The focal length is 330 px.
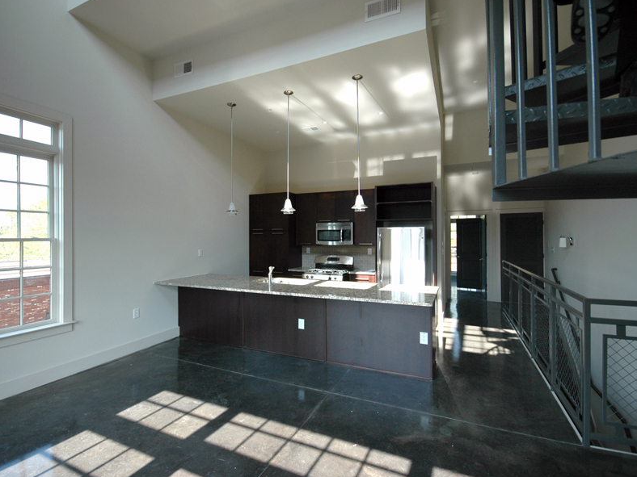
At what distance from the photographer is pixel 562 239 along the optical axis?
5.47m

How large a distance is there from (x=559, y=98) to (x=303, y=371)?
10.1ft

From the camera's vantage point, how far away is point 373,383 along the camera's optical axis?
125 inches

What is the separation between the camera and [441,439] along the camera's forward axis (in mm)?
2306

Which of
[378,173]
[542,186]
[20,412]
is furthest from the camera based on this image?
[378,173]

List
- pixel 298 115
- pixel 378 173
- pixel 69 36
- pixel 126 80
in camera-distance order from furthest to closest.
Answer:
pixel 378 173 → pixel 298 115 → pixel 126 80 → pixel 69 36

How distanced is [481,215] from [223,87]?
6261 mm

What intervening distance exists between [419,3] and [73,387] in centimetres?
470

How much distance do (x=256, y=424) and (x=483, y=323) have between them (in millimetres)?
4326

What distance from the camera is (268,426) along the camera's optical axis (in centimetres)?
243

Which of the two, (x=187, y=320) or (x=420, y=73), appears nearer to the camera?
(x=420, y=73)

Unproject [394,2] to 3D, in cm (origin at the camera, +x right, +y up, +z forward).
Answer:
(67, 210, 293)

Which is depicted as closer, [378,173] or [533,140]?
[533,140]

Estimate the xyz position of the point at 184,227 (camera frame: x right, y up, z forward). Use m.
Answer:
(-1.96, 0.17, 4.75)

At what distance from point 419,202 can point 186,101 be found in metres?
3.81

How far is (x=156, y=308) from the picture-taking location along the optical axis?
14.2 feet

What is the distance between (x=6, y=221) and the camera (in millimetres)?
2996

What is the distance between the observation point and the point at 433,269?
5290mm

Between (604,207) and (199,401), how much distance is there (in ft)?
15.9

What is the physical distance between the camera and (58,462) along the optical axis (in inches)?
80.4

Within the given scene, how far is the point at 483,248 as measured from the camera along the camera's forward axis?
7855 mm

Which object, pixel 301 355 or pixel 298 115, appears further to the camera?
pixel 298 115

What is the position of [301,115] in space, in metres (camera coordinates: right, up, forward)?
(-0.25, 1.85, 4.91)
